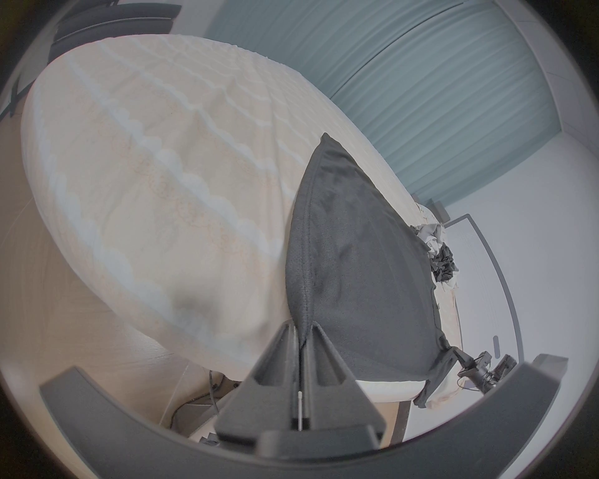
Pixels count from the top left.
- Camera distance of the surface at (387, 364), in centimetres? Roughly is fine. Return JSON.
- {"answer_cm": 15}
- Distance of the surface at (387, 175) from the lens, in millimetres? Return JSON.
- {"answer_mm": 770}
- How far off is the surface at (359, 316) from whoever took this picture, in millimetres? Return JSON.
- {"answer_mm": 150}
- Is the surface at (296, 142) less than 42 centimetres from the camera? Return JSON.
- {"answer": true}
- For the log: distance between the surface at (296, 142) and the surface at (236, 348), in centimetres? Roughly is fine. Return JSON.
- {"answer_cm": 28}
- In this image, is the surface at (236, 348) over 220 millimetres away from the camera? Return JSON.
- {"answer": false}
